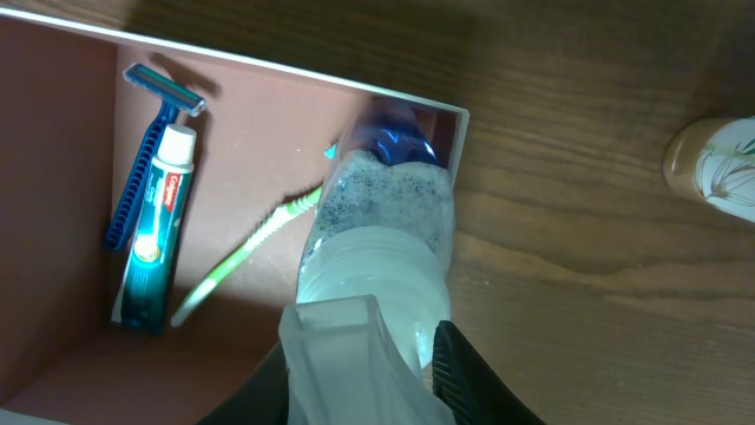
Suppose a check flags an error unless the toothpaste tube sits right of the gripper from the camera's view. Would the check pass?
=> No.
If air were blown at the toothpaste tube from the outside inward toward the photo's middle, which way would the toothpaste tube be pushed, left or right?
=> Right.
